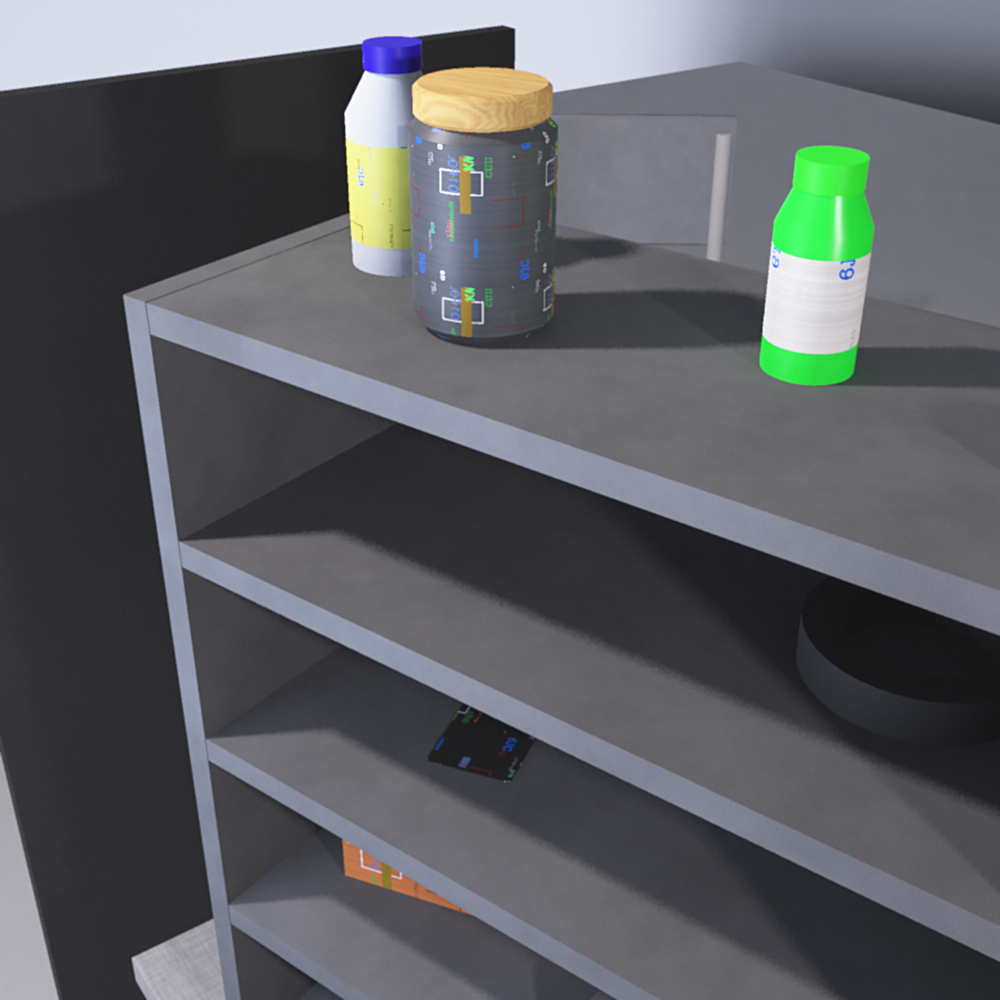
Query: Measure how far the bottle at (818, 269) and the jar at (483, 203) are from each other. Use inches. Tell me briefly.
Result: Close to 6 in.
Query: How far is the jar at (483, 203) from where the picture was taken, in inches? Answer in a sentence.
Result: It's 23 in away.
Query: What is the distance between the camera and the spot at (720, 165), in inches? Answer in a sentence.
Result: It's 94 in away.
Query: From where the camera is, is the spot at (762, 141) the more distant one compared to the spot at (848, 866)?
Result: yep
